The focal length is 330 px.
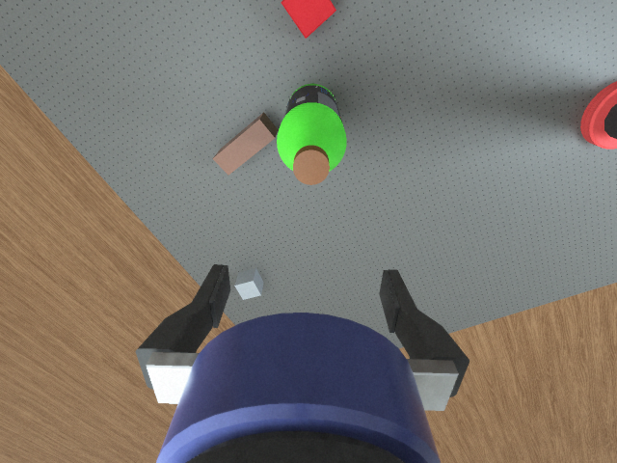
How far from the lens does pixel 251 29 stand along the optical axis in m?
0.403

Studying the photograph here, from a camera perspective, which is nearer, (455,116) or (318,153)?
(318,153)

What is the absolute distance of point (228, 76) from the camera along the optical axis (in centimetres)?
43.1

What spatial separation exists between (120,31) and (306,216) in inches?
13.73

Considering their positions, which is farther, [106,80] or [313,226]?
[313,226]

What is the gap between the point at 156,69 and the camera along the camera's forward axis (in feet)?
1.405

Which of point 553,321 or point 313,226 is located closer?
point 313,226

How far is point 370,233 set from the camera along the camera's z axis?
1.830 feet

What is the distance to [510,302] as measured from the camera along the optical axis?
25.06 inches

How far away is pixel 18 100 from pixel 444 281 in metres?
1.485

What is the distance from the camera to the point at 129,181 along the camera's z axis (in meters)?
0.513

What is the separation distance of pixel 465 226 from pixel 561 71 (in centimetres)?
24.3

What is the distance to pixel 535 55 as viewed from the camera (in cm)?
41.3

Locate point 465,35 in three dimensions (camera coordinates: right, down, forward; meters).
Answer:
(0.194, -0.243, 0.403)

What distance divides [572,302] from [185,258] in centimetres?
185.5

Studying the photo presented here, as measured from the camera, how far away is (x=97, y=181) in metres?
1.301

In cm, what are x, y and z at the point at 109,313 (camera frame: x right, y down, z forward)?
(-103.6, 42.9, 169.4)
